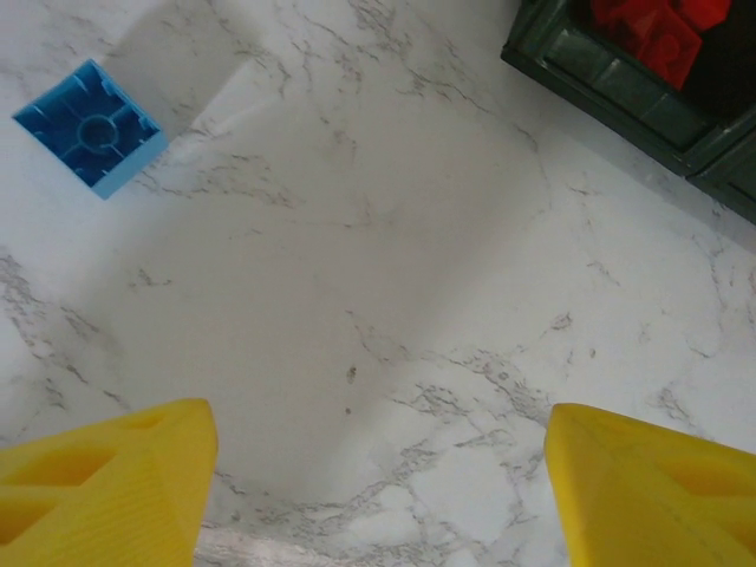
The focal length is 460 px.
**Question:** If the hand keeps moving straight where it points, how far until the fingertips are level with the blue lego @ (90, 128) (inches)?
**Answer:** 3.8 in

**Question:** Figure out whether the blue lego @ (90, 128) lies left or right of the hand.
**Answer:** Left

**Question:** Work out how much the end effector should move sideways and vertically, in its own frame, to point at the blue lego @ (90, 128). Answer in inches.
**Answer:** 4.1 in left, 1.6 in up

